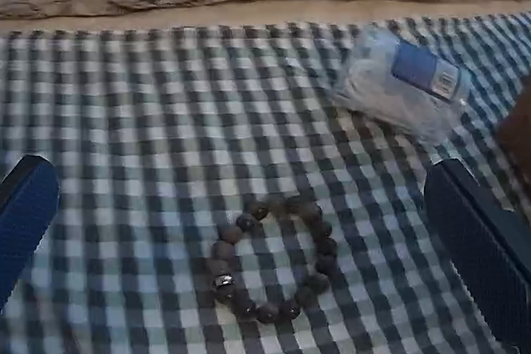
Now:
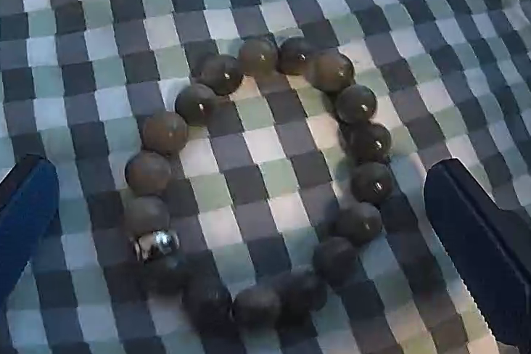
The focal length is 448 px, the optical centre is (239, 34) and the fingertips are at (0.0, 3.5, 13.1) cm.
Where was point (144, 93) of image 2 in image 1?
[218, 215]
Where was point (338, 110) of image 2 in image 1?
[312, 231]
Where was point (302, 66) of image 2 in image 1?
[297, 209]
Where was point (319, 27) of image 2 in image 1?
[307, 191]
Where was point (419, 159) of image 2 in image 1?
[352, 257]
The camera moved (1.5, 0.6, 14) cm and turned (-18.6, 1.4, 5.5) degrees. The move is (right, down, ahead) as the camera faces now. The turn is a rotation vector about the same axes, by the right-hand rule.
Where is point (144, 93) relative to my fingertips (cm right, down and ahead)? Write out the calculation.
Same point in image 1: (218, 215)
Lens distortion: significant, but it mostly cancels in the depth
Without the rotation = (218, 215) rotated by (18.6, -1.4, -5.5) degrees = (218, 62)
Parallax in x = 218 - 144 = 74 px
Pixels from centre = 218 - 239 = -21 px
Depth = (focal length * move right - pixels from centre * move ahead) / parallax = (448 * 1.5 - (-21) * 14) / 74 = (672 - (-294)) / 74 = 966 / 74 = 13.1 cm
Right of the camera = (x - centre x) * depth / focal length = (144 - 239) * 13.1 / 448 = -2.8 cm
Down from the camera = (y - centre y) * depth / focal length = (93 - 34) * 13.1 / 448 = 1.7 cm
From the fingertips = (right, down, depth) - fingertips = (-2.8, 1.7, 13.1) - (0.0, 3.5, 13.1) = (-2.8, -1.8, 0.0) cm
Between the fingers? maybe
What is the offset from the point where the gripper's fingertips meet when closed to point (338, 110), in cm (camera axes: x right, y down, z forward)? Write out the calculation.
Same point in image 1: (312, 231)
Lens distortion: too large to triangulate
Depth by eye: about 12.5 cm
Right of the camera = (x - centre x) * depth / focal length = (338 - 239) * 12.5 / 448 = 2.8 cm
Down from the camera = (y - centre y) * depth / focal length = (110 - 34) * 12.5 / 448 = 2.1 cm
From the fingertips = (right, down, depth) - fingertips = (2.8, 2.1, 12.5) - (0.0, 3.5, 13.1) = (2.8, -1.4, -0.6) cm
Between the fingers? maybe
